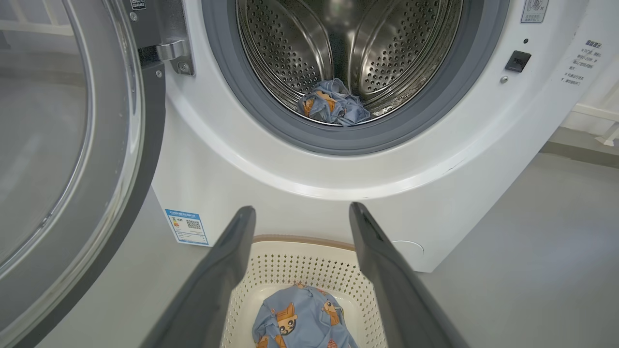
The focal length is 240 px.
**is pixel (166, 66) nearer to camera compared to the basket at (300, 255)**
yes

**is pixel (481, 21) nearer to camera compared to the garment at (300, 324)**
yes

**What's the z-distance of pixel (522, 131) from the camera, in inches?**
12.0in

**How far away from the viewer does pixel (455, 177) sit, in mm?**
364mm

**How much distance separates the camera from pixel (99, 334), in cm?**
38.3cm

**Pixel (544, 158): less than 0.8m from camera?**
no

